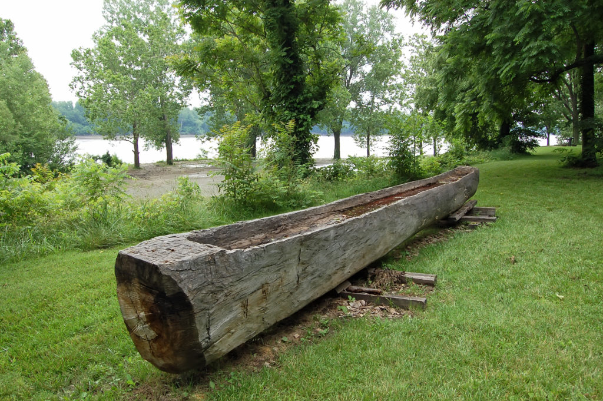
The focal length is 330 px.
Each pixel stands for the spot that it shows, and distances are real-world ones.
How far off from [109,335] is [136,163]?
25.0 metres

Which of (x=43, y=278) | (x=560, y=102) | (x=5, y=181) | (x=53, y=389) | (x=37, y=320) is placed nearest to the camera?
(x=53, y=389)

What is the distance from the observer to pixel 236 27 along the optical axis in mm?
10242

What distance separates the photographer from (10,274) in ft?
13.1

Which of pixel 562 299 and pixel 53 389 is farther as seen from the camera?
pixel 562 299

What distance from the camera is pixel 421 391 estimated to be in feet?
6.27

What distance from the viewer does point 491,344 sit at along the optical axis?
7.54ft

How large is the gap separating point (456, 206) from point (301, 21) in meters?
7.25

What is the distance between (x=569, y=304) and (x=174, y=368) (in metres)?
3.10

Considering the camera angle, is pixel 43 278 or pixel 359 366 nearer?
pixel 359 366

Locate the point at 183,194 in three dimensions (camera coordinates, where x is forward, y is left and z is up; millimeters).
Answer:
(6559, 2320, 116)

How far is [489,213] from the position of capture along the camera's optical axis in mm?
6039

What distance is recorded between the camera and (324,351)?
231 cm

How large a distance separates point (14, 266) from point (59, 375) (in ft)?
9.80

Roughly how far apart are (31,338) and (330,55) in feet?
74.4

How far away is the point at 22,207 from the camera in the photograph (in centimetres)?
516

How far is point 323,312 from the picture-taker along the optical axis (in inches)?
115

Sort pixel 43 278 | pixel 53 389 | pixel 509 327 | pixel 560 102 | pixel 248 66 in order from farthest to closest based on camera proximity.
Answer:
pixel 560 102, pixel 248 66, pixel 43 278, pixel 509 327, pixel 53 389

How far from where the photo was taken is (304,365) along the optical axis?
7.10 ft

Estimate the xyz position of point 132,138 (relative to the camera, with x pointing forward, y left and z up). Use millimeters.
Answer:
(24750, 12508, 4584)

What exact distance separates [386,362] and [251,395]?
0.88 meters

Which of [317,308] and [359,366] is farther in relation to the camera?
[317,308]

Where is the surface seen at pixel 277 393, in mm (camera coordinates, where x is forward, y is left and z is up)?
(1936, 138, -1116)
